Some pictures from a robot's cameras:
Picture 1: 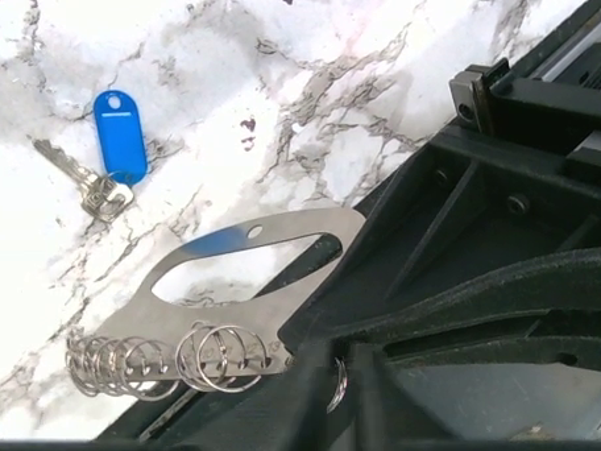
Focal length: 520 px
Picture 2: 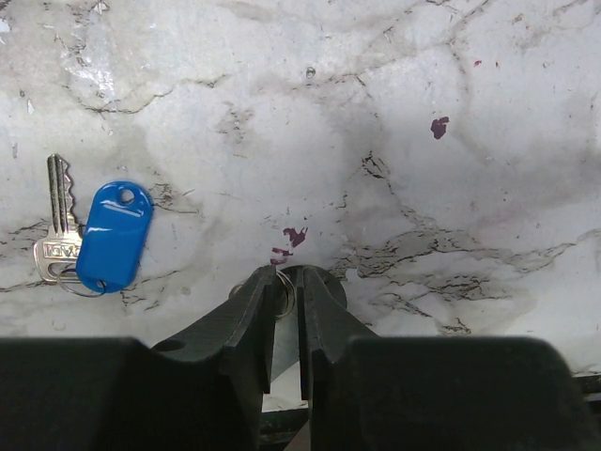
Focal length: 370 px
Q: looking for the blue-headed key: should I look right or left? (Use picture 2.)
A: left
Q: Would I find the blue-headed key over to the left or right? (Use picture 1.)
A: left
